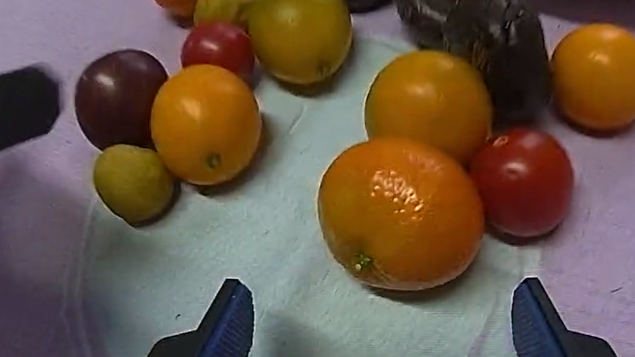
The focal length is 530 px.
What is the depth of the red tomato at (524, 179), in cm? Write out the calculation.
Actual span ≈ 3.1 cm
Endpoints: (507, 130), (544, 236)
Apparent span = √((544 - 507)² + (236 - 130)²) = 112 px
Depth = focal length × actual span / apparent span = 530 × 3.1 / 112 = 14.7 cm
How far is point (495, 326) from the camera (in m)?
0.136
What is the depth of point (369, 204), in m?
0.123
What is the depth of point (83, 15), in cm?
24.6
